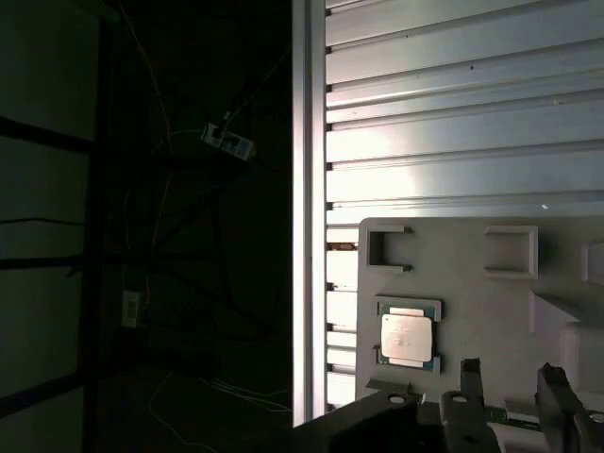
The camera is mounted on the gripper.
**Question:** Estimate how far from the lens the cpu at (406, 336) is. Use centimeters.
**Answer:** around 31.5 centimeters

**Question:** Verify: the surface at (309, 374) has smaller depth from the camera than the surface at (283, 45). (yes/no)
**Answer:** yes

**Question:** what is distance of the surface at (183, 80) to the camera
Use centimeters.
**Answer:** around 156.8 centimeters

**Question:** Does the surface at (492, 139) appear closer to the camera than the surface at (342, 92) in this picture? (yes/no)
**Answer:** yes

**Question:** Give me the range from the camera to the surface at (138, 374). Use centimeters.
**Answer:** around 161.8 centimeters

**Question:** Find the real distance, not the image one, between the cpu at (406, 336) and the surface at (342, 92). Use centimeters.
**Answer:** around 22.9 centimeters

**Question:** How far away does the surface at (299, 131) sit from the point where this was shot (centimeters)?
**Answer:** around 36.8 centimeters

